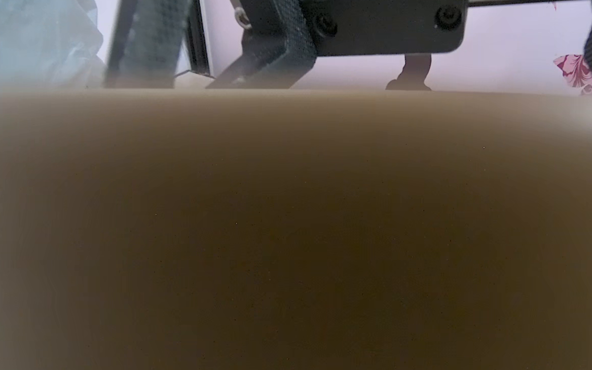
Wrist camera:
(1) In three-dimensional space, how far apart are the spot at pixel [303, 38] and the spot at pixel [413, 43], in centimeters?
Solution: Estimated: 3.4cm.
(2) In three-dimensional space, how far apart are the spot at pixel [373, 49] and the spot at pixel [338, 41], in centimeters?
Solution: Estimated: 1.2cm.
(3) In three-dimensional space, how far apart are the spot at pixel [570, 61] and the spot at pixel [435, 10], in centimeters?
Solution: Estimated: 66.8cm.
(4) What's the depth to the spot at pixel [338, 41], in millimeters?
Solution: About 112mm from the camera.
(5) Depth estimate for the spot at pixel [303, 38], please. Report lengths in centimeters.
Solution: I'd estimate 11.1cm.
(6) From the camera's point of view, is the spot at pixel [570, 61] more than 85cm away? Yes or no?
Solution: No
